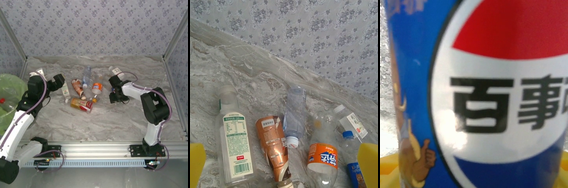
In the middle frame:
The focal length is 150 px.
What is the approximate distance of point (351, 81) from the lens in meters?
0.700

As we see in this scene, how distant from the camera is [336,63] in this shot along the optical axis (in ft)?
2.045

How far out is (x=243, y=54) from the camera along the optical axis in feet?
1.600

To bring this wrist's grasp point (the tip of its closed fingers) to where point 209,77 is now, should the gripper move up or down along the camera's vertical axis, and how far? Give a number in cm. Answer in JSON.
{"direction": "up", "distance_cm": 7.7}

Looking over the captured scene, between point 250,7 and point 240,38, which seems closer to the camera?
point 250,7

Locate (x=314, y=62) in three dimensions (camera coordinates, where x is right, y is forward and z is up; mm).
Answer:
(120, 616, 127)

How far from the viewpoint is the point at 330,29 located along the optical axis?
0.506m

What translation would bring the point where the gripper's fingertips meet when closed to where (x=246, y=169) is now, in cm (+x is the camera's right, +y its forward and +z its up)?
(-6.1, 16.3, -9.2)

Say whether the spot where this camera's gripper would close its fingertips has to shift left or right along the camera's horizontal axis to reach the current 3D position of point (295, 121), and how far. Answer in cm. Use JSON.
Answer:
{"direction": "right", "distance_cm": 3.2}

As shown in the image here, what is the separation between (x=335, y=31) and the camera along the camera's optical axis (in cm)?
51.2

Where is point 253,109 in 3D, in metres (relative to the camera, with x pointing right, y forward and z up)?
(-0.081, 0.403, -0.040)

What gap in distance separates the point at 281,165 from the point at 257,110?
0.151 metres

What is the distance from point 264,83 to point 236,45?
0.161 metres

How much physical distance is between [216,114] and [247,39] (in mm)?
312

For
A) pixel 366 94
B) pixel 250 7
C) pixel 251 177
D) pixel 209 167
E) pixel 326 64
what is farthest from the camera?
pixel 366 94

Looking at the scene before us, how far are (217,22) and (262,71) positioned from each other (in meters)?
0.217

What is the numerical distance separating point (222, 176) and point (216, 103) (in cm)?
15.8

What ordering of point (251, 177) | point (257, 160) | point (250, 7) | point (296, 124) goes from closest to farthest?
point (251, 177) < point (257, 160) < point (296, 124) < point (250, 7)

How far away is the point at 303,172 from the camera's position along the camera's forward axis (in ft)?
1.248

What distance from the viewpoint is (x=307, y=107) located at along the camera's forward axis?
509 mm

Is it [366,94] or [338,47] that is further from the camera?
[366,94]

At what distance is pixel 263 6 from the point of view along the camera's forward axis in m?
0.451

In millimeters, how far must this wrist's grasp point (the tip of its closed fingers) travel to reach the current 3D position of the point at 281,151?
245

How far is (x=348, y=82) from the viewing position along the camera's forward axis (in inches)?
27.86

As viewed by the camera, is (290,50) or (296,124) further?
(290,50)

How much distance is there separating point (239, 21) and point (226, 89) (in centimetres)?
26.9

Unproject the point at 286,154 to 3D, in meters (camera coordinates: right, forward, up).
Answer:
(0.005, 0.331, -0.130)
